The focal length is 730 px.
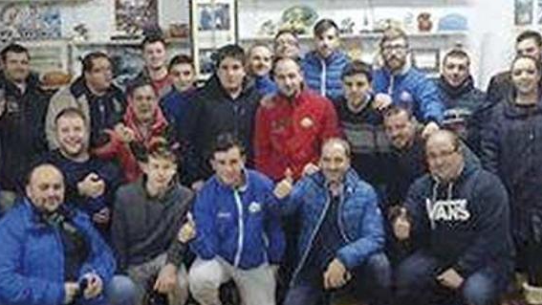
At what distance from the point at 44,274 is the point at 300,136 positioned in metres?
1.44

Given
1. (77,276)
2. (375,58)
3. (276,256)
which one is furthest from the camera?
(375,58)

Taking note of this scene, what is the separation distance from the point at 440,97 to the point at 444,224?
3.15 ft

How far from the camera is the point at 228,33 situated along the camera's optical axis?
526 cm

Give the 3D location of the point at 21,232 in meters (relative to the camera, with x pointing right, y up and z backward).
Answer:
(-1.00, -0.32, -2.96)

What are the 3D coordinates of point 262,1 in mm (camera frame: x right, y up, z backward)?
(-63, 1104, -5353)

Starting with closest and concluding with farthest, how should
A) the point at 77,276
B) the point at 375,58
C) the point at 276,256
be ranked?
the point at 77,276 < the point at 276,256 < the point at 375,58

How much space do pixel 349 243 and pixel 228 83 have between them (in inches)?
40.4

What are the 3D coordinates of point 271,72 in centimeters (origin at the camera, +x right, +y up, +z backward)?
(1, 44, -400)

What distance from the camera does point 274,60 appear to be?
404 cm

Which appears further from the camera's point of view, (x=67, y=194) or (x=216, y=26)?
(x=216, y=26)

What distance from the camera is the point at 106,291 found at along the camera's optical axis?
3.16 m

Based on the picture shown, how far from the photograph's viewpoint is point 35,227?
2971 mm

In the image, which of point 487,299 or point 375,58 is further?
point 375,58

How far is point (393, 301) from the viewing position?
12.0ft

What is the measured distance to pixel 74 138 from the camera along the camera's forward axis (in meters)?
3.32

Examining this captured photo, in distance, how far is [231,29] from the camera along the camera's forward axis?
5.26 metres

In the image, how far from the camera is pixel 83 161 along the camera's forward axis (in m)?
3.45

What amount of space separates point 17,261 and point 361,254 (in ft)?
5.02

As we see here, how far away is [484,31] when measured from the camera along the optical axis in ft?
17.8

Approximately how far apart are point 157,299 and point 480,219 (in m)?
1.67

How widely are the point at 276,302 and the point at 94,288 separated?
1030 mm

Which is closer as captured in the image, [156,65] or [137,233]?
[137,233]
